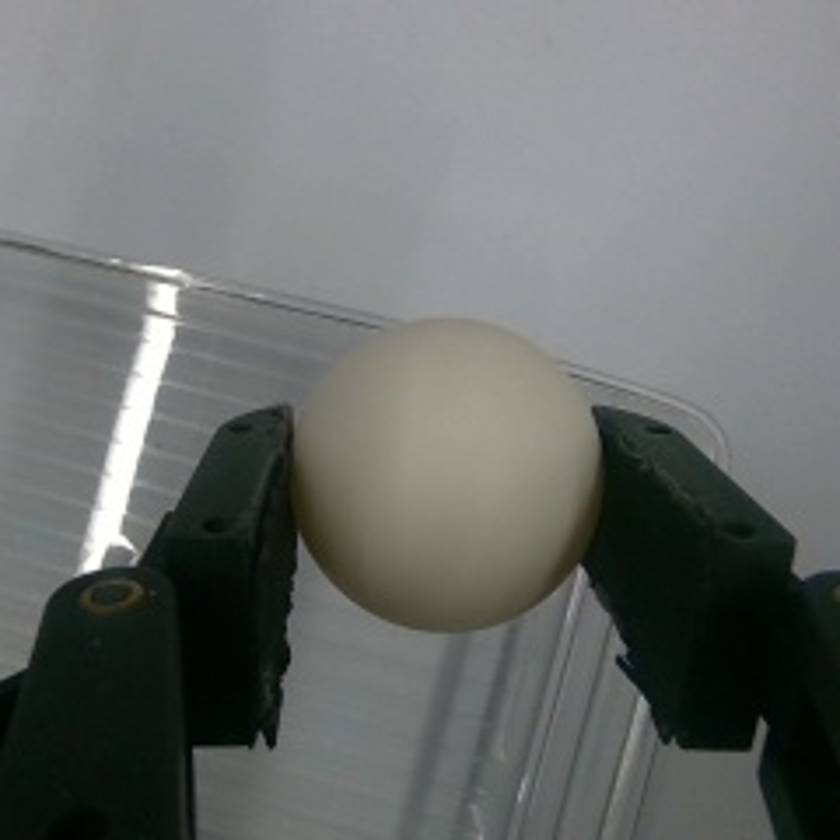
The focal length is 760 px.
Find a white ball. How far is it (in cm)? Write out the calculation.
Location: (442, 442)
Opposite edges: (295, 474), (600, 474)
Size in the image = 600 - 295 = 305 px
Real size ≈ 3.3 cm
Depth = focal length × real size / size in the image = 760 × 3.3 / 305 = 8.2 cm
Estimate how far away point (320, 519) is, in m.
0.083
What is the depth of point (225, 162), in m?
0.228
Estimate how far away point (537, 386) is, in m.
0.082
